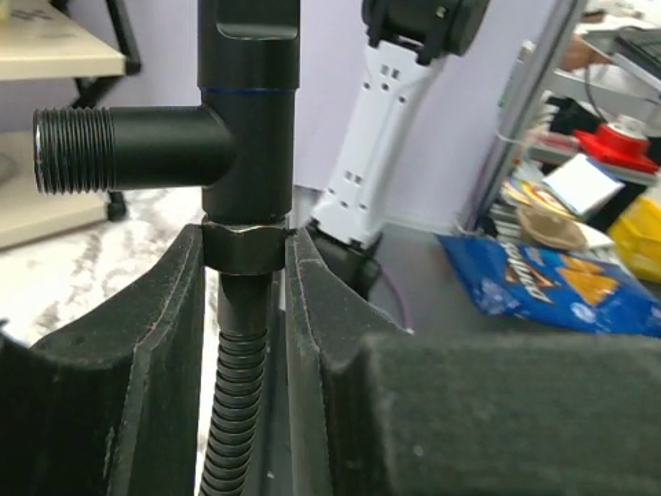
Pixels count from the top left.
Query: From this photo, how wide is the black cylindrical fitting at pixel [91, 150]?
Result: Best guess: 1.9 cm.
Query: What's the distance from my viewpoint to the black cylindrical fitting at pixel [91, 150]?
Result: That's 12.0 cm.
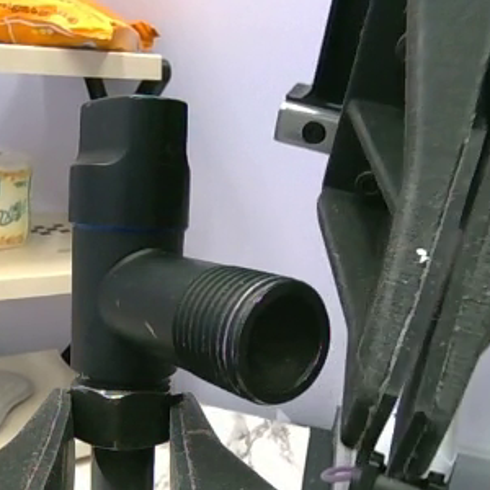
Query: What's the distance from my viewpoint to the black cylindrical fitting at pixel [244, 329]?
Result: That's 10.6 cm.
